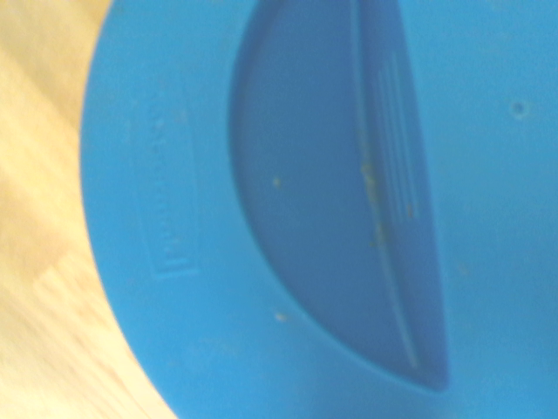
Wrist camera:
From the camera's viewpoint, the closer of the spot at (126, 390) and the spot at (28, 52) is the spot at (28, 52).
The actual distance between the spot at (50, 171) and the spot at (11, 231) is close to 0.05m.
The spot at (14, 324) is at a depth of 0.40m.
distance from the spot at (14, 324) to the spot at (23, 213) is roughly 0.09m
